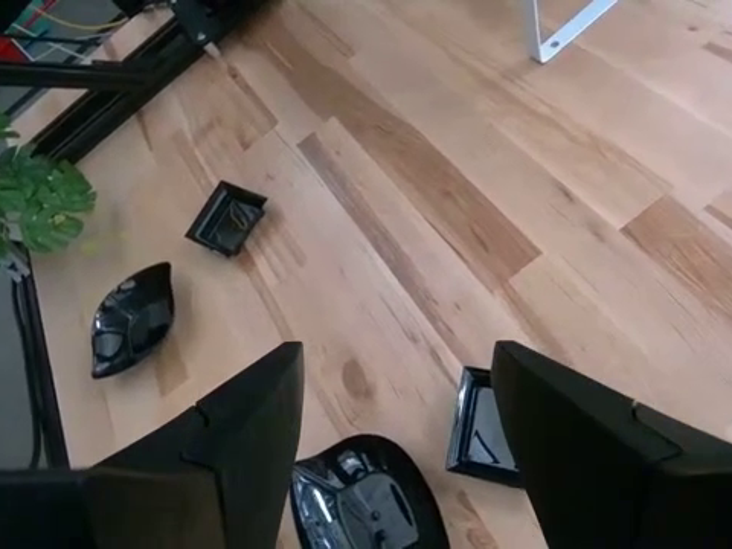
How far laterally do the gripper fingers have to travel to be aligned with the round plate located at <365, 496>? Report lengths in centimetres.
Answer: 0.7 left
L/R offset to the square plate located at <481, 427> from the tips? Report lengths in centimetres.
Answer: 6.2 right
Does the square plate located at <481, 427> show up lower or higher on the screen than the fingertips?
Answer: lower
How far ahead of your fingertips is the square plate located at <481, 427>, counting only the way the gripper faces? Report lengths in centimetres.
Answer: 14.6
